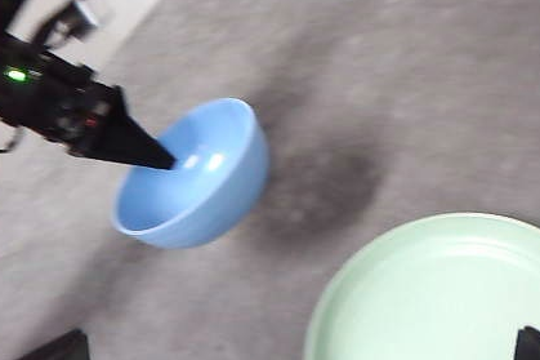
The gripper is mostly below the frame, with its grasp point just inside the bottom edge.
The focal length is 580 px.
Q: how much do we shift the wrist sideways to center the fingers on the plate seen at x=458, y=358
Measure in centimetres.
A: The left-right offset of the plate seen at x=458, y=358 with respect to the end effector is 11 cm to the right.
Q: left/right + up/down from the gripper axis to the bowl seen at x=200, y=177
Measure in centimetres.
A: In the end effector's frame, pointing the fingers straight at the bowl seen at x=200, y=177 calls for a shift of 9 cm to the left and 9 cm down.
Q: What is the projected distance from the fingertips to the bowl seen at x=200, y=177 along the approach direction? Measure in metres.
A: Only counting the approach direction, the bowl seen at x=200, y=177 is forward of the fingertip plane by 0.38 m.
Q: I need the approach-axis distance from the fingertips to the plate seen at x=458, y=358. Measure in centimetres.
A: Counting only the direction the gripper points, the plate seen at x=458, y=358 is ahead of the jaw tips by 23 cm.
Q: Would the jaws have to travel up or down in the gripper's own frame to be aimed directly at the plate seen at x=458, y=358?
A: In the gripper frame, the vertical direction toward the plate seen at x=458, y=358 is down.
